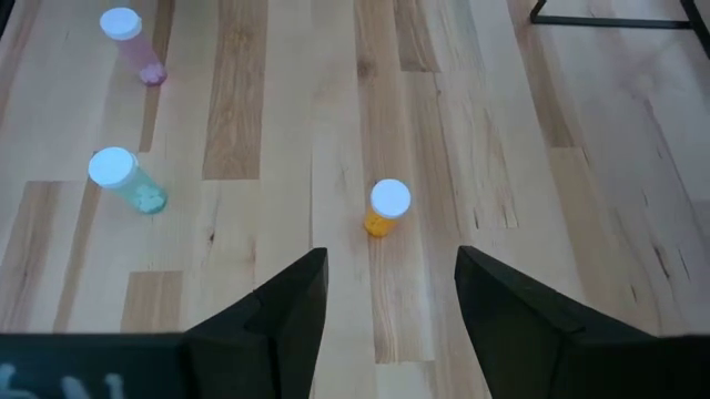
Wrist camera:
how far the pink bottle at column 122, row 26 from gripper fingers 28.8 cm
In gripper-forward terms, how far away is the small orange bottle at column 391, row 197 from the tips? 12.8 cm
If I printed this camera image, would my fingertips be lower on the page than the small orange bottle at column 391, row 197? Yes
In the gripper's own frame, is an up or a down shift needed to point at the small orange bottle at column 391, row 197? Down
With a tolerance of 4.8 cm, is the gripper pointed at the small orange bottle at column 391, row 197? Yes
